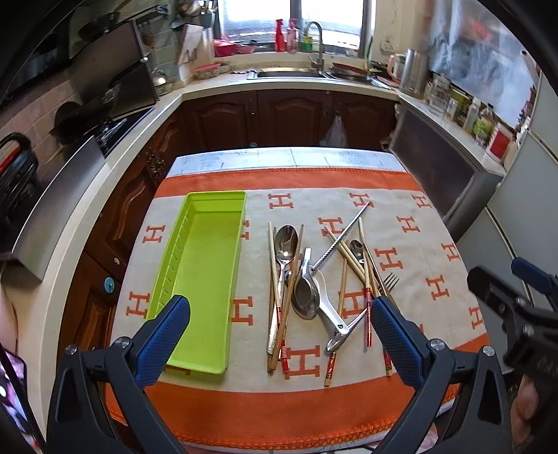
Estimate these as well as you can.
Query: How far apart, point to point, are the green tray at (x=206, y=279) and the orange-and-beige cloth at (x=401, y=224)?
A. 388 millimetres
B. 217 millimetres
C. 121 millimetres
D. 694 millimetres
Result: A. 388 millimetres
Query: between the orange-and-beige cloth at (x=401, y=224) and the green tray at (x=206, y=279) which is further from camera
A. the green tray
B. the orange-and-beige cloth
Result: B. the orange-and-beige cloth
Query: Can you estimate how far the table at (x=314, y=157) is from point (x=354, y=76)?
A. 1266 millimetres
B. 1946 millimetres
C. 824 millimetres
Result: C. 824 millimetres
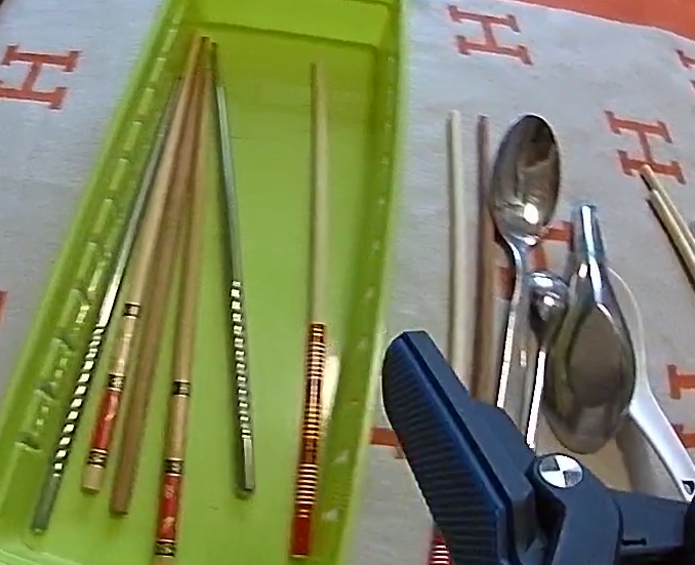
Query: How far apart, point to point, are point (x=103, y=531) and point (x=308, y=158)?
A. 187 millimetres
B. 334 millimetres
Result: A. 187 millimetres
Query: between point (x=249, y=77) and point (x=103, y=531) which is further from camera
A. point (x=103, y=531)
B. point (x=249, y=77)
Result: B. point (x=249, y=77)
Query: Can you estimate how far point (x=249, y=77) is from point (x=577, y=183)?
A. 181 millimetres
B. 313 millimetres
C. 541 millimetres
D. 936 millimetres
Result: A. 181 millimetres
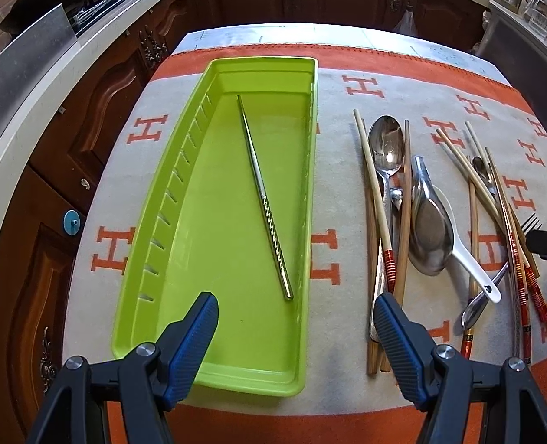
Query: How far apart, point to point, are the white soup spoon at (x=463, y=252) and point (x=225, y=63)?
A. 302 millimetres
B. 556 millimetres
Result: A. 302 millimetres
Query: between the white soup spoon at (x=463, y=252) and point (x=225, y=63) which is further from camera
A. point (x=225, y=63)
B. the white soup spoon at (x=463, y=252)
Result: A. point (x=225, y=63)
Query: Can you estimate how far the metal spoon at (x=388, y=143) is from the lime green tray at (x=173, y=247)?
A. 22 millimetres
B. 46 millimetres
C. 210 millimetres
D. 99 millimetres
Result: C. 210 millimetres
